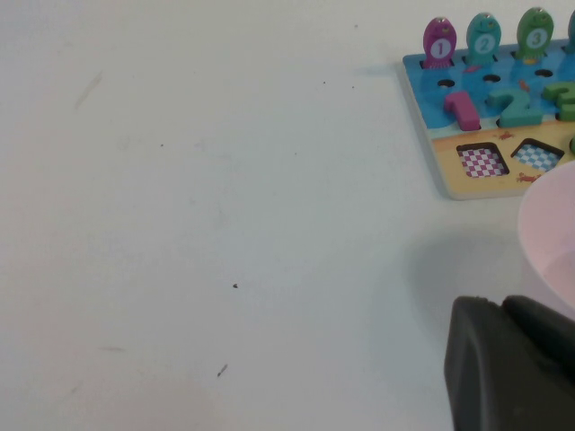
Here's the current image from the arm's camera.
From where this photo was taken, how far away is point [119, 154]?
=> 441 mm
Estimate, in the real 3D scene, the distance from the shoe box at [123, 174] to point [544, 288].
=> not in this picture
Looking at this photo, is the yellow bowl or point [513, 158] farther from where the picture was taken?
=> no yellow bowl in this image
